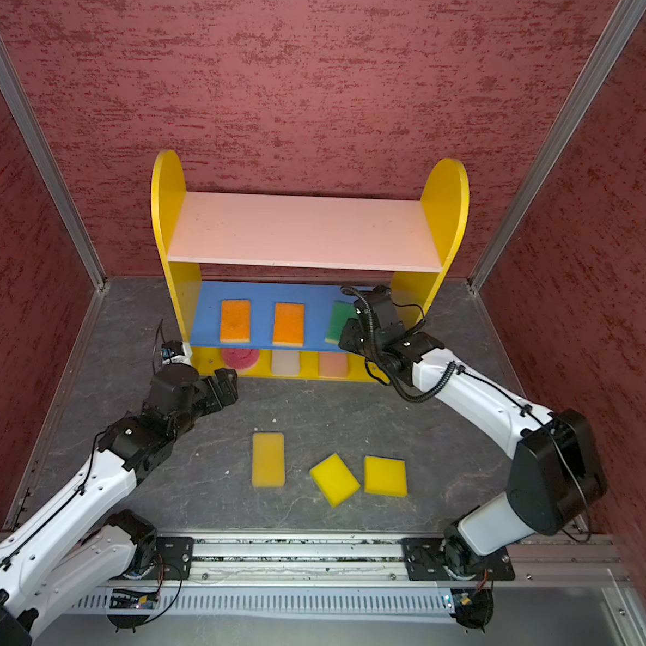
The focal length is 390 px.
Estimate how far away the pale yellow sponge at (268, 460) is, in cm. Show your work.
Endpoints: (268, 432), (268, 487)
True size ≈ 11.8 cm
Size in the image = 487 - 432 = 55 px
Distance from the camera = focal length × true size / size in the image = 390 × 11.8 / 55 = 83.7 cm
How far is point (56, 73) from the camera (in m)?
0.82
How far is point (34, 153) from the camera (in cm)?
92.9
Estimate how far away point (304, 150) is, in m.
0.94
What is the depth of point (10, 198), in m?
0.85
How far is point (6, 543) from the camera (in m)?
0.43
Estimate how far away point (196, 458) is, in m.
0.88
